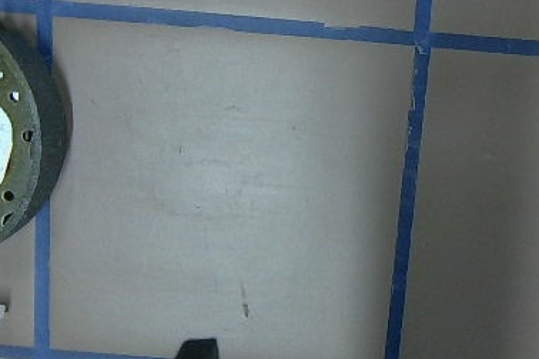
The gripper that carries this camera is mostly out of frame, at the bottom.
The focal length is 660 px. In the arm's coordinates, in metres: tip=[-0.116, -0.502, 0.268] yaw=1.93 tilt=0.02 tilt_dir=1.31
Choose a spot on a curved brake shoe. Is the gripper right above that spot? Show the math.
Curved brake shoe: at (27, 126)
Going straight down, the gripper lands at: (380, 149)
Error right in the image ≈ -0.219 m
Error up in the image ≈ 0.023 m
Image right, in the arm's axes = (cos(yaw), sin(yaw)) = (cos(1.93), sin(1.93)) = (-0.352, 0.936)
Image up, in the arm's axes = (-sin(yaw), cos(yaw)) = (-0.936, -0.352)
Move = error right * image right + error up * image up = -0.219 * (-0.352, 0.936) + 0.023 * (-0.936, -0.352) = (0.056, -0.213) m
New position = tip + move = (-0.116, -0.502) + (0.056, -0.213) = (-0.060, -0.715) m
Length of the move = sqrt(0.056^2 + (-0.213)^2) = 0.220 m
Lined up (within 0.02 m)? 0.220 >= 0.02, so no
